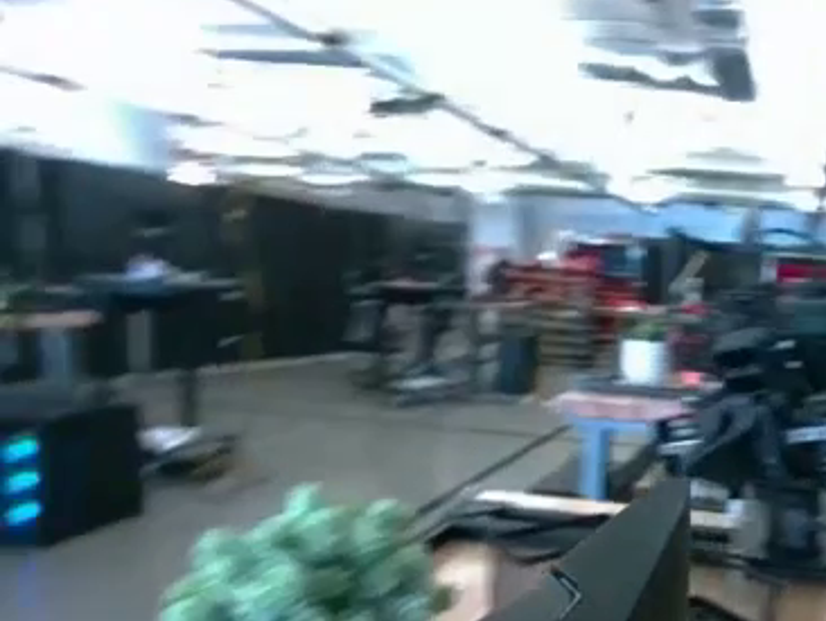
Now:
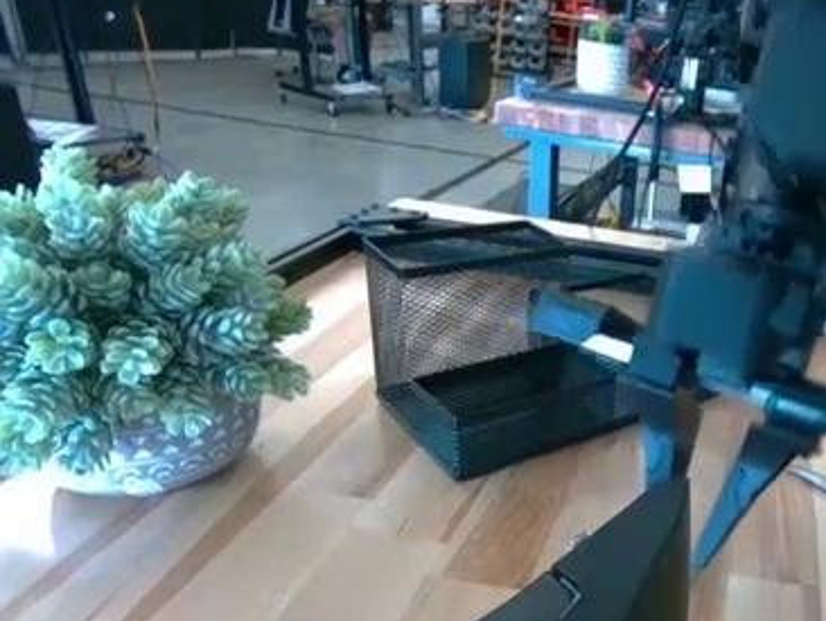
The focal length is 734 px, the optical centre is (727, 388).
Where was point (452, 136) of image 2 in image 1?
[506, 419]
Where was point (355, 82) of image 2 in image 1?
[421, 377]
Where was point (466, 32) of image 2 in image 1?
[520, 329]
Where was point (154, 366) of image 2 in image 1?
out of view
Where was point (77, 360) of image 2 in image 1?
out of view
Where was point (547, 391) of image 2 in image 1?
out of view
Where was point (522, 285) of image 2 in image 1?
hidden
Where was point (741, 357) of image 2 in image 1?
moved
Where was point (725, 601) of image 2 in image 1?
out of view
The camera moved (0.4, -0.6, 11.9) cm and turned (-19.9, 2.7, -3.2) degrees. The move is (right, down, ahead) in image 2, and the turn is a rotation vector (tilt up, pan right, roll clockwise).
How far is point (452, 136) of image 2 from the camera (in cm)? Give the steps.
Same point in image 1: (506, 419)
Lens distortion: small
Corrected for the turn = (506, 419) rotated by (19.9, -2.7, 3.2) degrees = (461, 141)
Parallax in x = 461 − 452 = 9 px, too small to triangulate
Depth by eye ≈ 441.3 cm
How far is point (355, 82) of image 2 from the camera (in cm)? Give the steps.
Same point in image 1: (421, 377)
Lens distortion: small
Corrected for the turn = (421, 377) rotated by (19.9, -2.7, 3.2) degrees = (363, 86)
Parallax in x = 363 − 355 = 8 px, too small to triangulate
Depth by eye ≈ 462.1 cm
